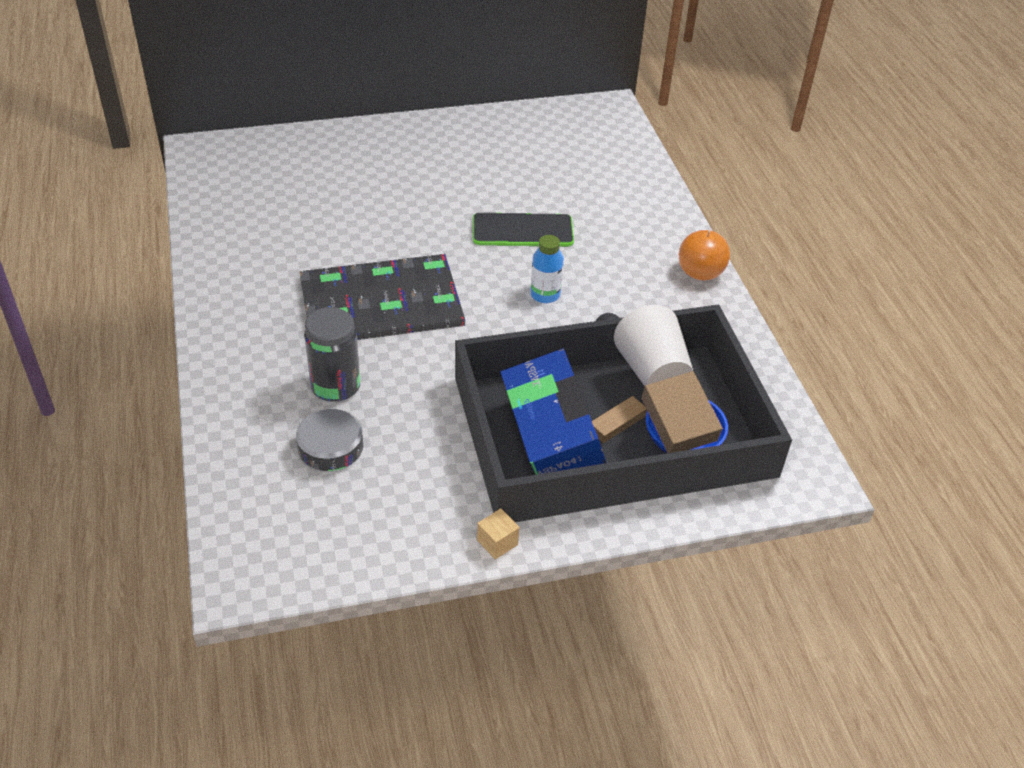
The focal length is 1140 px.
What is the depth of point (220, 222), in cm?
181.0
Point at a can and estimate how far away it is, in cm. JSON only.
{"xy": [329, 440], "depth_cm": 145.5}
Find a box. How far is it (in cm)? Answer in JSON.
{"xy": [681, 413], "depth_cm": 144.6}
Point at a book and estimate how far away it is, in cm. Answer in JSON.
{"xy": [388, 295], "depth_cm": 168.7}
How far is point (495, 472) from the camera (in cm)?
137.7
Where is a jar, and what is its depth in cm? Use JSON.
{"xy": [332, 354], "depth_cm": 147.8}
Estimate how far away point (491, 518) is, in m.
1.377
